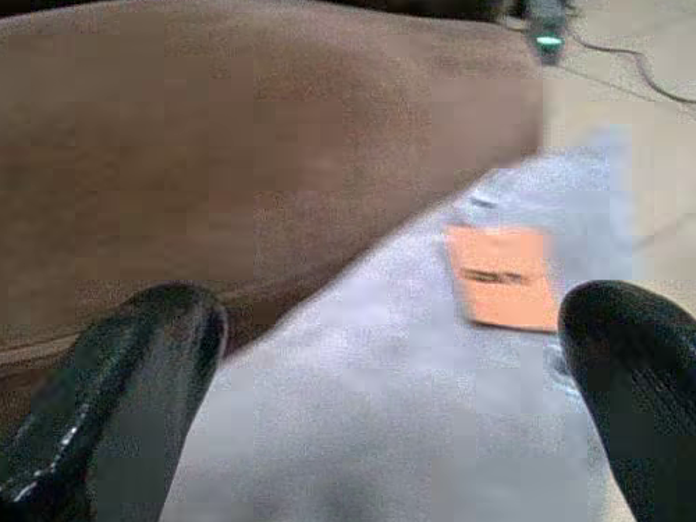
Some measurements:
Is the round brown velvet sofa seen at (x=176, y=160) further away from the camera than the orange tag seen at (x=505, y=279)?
yes
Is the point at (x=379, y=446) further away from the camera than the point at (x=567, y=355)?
yes
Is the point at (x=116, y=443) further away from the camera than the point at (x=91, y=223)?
no
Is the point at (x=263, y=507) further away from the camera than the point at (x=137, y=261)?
no
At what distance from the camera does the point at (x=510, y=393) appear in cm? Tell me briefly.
Approximately 22.9 centimetres.
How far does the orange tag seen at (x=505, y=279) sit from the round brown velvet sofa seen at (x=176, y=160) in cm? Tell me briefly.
Roughly 18.9 centimetres in a straight line.
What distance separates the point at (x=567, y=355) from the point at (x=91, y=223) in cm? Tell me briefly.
About 25.6 centimetres, straight-line.
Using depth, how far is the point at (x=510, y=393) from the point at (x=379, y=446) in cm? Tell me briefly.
About 5.9 centimetres, straight-line.
